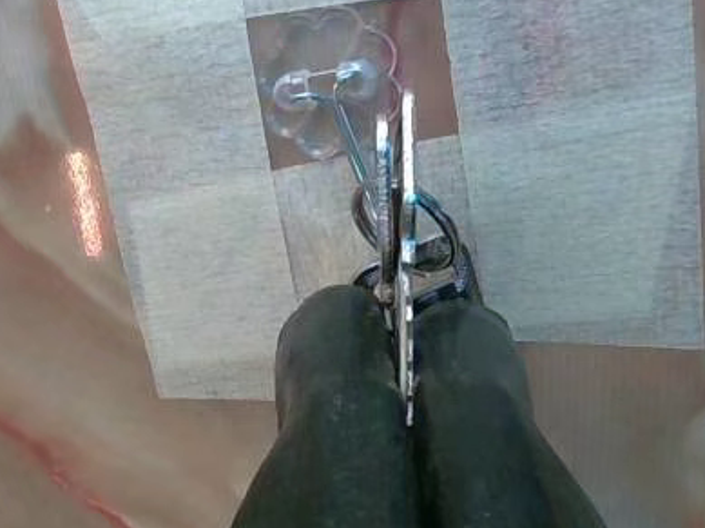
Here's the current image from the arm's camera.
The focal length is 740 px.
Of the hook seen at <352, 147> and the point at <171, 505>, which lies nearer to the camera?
Looking at the hook seen at <352, 147> and the point at <171, 505>, what sits nearer the lens is the hook seen at <352, 147>.
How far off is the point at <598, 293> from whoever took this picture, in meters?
Measured from the camera, the point at <598, 293> is 0.119m away.
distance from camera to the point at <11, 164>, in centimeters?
The camera sees the point at <11, 164> at a depth of 14.0cm.
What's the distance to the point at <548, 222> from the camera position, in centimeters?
The point at <548, 222> is at a depth of 11.7cm.
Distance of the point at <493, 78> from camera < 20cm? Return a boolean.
true
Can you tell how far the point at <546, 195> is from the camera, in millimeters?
From where the picture was taken, the point at <546, 195> is about 116mm away.
